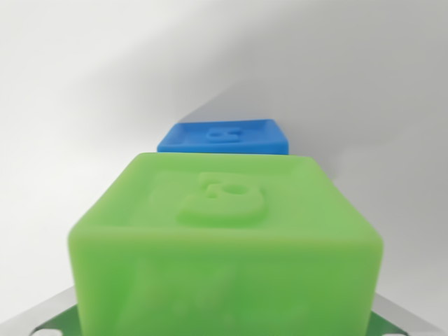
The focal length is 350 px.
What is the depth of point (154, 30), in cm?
17.8
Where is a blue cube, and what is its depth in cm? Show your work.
Position in the image: (245, 136)
Edge pixels: (167, 134), (285, 137)
Span in the image = √((285 − 167)² + (137 − 134)²) = 118 px
True span ≈ 5.5 cm
Depth = focal length × true span / span in the image = 350 × 5.5 / 118 = 16.3 cm
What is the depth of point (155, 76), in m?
0.18
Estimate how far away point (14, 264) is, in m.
0.22
